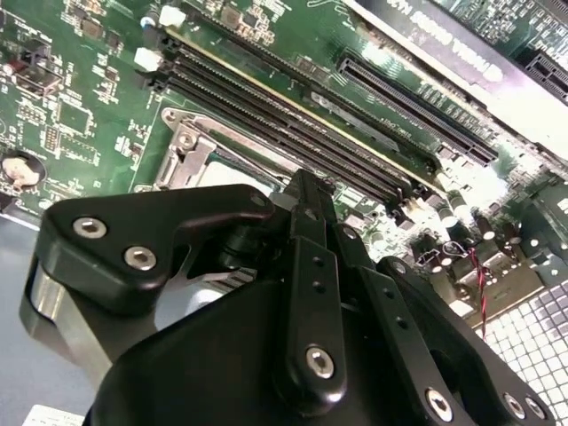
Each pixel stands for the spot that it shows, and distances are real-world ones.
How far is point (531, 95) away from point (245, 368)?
0.319ft

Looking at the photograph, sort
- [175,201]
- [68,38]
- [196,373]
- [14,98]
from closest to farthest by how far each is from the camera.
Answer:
[196,373] < [175,201] < [68,38] < [14,98]

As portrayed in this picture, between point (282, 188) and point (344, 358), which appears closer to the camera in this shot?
point (344, 358)

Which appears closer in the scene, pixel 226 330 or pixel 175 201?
pixel 226 330

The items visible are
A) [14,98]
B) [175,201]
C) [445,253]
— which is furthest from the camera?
[445,253]

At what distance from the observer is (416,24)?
0.083m

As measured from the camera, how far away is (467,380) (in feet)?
0.281

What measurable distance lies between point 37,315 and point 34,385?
0.459ft

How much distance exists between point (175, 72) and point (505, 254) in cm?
20.3

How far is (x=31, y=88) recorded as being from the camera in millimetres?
162

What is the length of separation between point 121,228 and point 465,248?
0.612 feet

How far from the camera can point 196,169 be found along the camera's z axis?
0.621 feet

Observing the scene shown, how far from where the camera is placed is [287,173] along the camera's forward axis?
19.3 cm

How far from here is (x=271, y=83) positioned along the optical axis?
0.448 feet

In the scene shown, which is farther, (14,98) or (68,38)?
(14,98)

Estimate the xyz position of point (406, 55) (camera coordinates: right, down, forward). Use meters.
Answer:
(0.032, -0.040, 0.089)

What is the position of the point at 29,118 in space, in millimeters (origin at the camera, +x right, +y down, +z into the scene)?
(-136, -50, 187)

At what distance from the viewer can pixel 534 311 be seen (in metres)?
0.186

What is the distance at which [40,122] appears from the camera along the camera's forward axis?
0.189 metres

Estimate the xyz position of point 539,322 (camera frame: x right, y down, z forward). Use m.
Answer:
(0.135, 0.059, 0.183)

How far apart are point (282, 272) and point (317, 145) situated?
0.101m

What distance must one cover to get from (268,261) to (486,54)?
0.266ft

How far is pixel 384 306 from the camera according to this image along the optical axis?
0.281 ft
